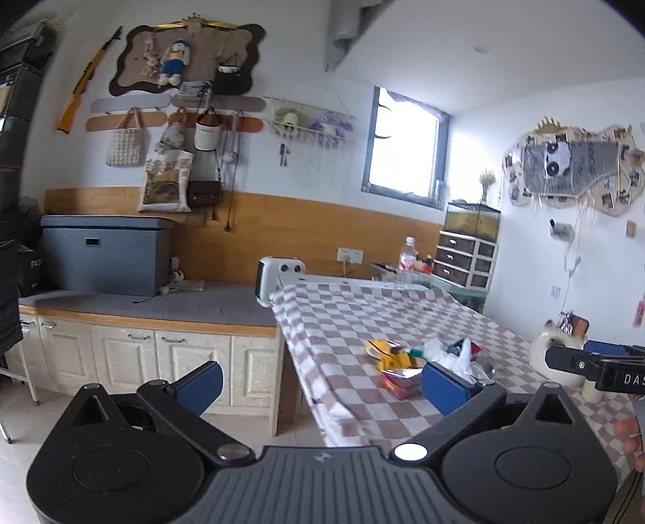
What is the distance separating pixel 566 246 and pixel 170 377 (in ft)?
6.38

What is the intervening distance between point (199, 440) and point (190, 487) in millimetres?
18

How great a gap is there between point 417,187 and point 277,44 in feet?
4.55

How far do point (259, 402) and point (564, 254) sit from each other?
1.63m

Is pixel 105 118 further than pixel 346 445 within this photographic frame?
Yes

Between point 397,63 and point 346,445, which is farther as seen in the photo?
point 397,63

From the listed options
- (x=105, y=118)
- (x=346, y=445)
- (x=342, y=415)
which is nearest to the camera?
(x=346, y=445)

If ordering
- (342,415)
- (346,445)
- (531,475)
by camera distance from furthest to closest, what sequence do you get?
(342,415) → (346,445) → (531,475)

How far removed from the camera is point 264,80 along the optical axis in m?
1.46

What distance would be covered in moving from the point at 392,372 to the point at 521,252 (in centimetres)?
134.3

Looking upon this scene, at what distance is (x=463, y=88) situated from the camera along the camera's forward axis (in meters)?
1.40

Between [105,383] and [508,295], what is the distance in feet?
7.02

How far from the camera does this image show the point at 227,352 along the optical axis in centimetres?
125.6

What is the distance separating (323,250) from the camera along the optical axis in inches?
72.14

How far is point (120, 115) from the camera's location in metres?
1.28

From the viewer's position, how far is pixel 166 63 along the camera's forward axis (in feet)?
3.98

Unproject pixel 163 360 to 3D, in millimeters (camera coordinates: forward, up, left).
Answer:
(1193, -292, 709)

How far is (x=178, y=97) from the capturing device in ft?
4.38

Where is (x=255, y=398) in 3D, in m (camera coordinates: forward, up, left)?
(1.354, -0.493, 0.320)

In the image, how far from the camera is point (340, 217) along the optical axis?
71.35 inches

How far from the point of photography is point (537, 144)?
3.786 feet

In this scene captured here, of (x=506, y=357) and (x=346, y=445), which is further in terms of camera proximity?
(x=506, y=357)

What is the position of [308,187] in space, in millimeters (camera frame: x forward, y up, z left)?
(1715, 638, 81)
